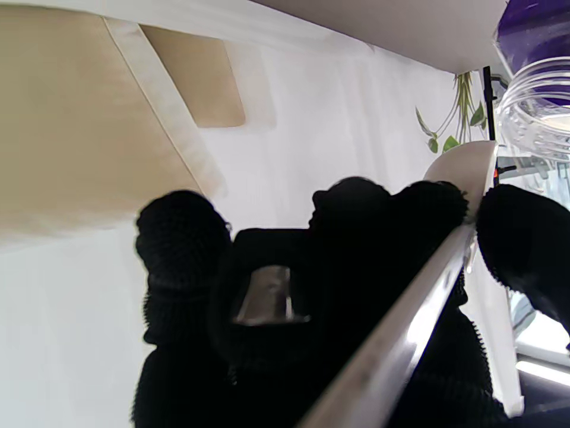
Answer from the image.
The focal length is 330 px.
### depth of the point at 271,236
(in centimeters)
7.0 centimeters, roughly.

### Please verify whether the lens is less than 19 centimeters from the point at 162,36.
No.

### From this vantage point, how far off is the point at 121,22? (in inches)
13.2 inches, roughly.

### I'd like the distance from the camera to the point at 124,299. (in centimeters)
Its depth is about 31.5 centimeters.

